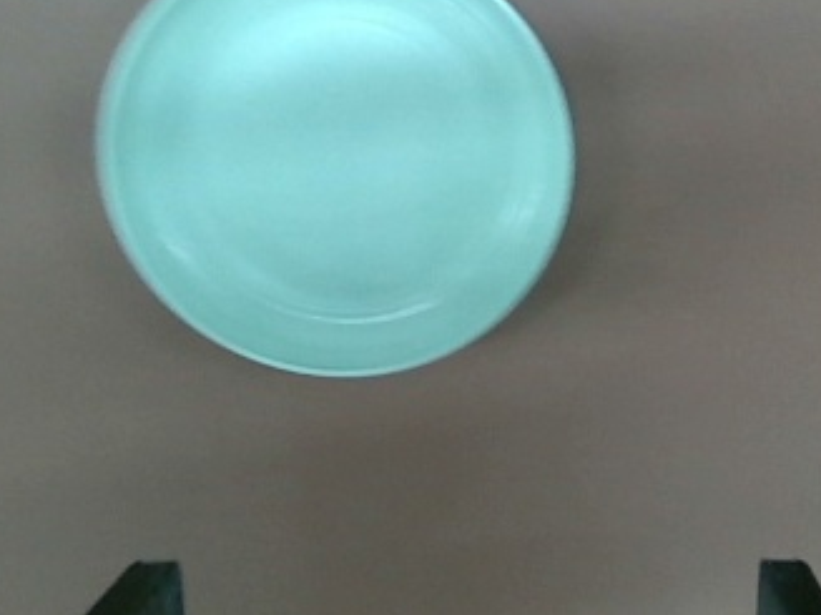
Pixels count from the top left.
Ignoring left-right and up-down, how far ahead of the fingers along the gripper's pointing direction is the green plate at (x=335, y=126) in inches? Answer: approx. 10.8 inches
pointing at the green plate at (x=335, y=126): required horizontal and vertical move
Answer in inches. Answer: 3.1 inches left, 3.0 inches up
